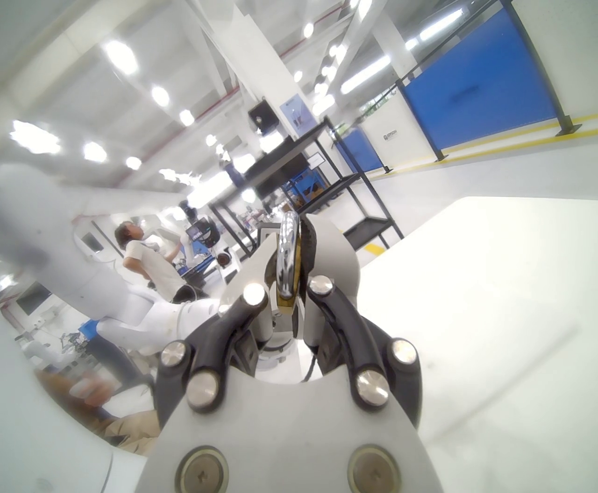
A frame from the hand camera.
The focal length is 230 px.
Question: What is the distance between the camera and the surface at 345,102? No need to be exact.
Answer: 529 centimetres

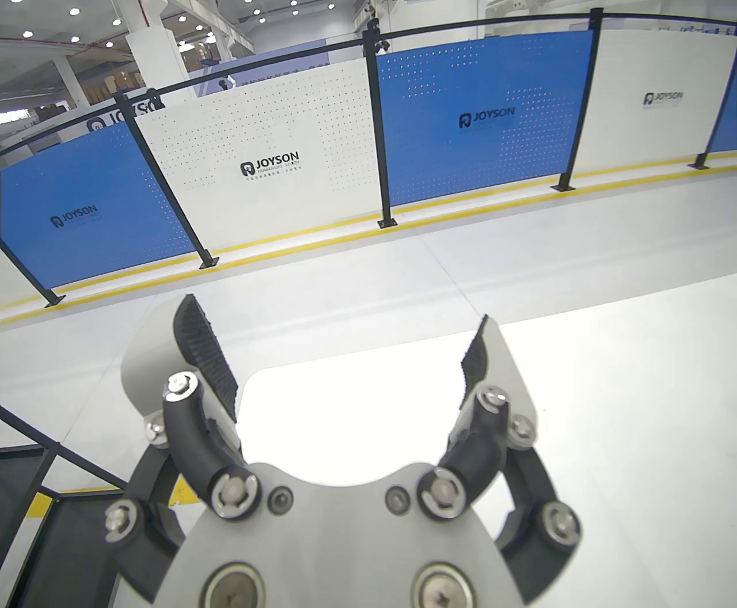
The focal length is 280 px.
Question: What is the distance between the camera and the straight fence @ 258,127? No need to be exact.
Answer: 164 centimetres

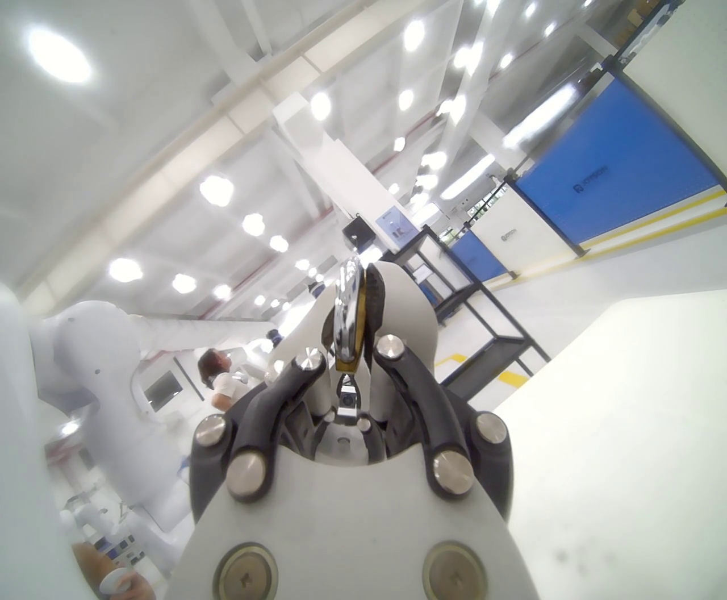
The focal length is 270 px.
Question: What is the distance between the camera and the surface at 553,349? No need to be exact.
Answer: 184 centimetres

